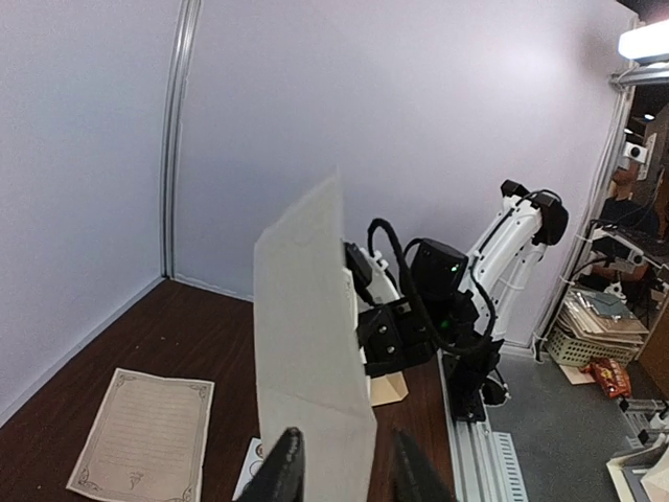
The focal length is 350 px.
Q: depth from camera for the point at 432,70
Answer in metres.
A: 0.646 m
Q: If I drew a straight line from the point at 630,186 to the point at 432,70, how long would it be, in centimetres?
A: 53.9 cm
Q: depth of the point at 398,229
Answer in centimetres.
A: 78.2 cm
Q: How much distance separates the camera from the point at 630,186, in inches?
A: 24.7 in
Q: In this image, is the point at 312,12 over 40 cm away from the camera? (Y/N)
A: Y
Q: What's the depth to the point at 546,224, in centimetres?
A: 48.4 cm
